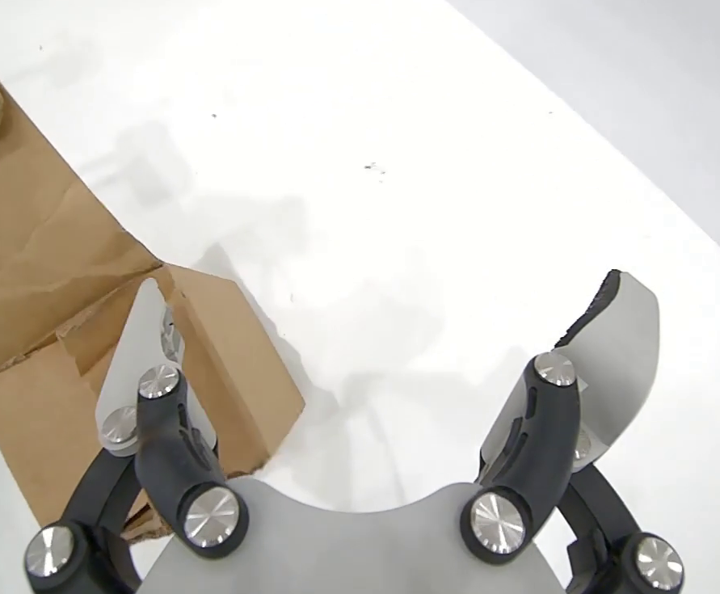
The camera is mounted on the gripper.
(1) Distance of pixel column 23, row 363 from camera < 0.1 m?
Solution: No.
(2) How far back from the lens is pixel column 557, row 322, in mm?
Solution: Around 225 mm.
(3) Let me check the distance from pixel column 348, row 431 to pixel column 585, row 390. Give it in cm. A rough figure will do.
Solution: Around 16 cm.
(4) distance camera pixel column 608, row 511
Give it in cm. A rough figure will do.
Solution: Around 8 cm.
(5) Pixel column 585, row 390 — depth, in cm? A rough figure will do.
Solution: Around 7 cm.
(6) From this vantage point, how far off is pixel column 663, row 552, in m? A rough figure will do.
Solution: Around 0.07 m.
